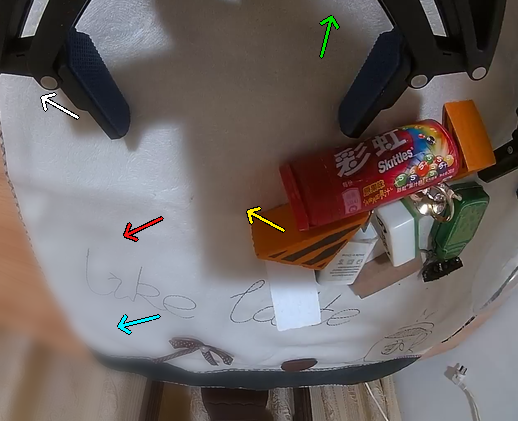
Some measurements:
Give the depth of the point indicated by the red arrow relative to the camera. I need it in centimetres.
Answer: 14.1 centimeters
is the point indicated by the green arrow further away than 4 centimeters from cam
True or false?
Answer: true
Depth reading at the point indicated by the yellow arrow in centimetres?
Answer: 13.9 centimeters
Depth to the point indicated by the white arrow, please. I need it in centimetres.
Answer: 8.4 centimeters
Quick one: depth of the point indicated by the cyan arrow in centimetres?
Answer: 20.9 centimeters
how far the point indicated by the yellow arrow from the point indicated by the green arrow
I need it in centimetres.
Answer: 10.8 centimeters
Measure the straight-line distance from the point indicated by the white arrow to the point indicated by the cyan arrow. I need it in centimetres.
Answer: 21.9 centimeters
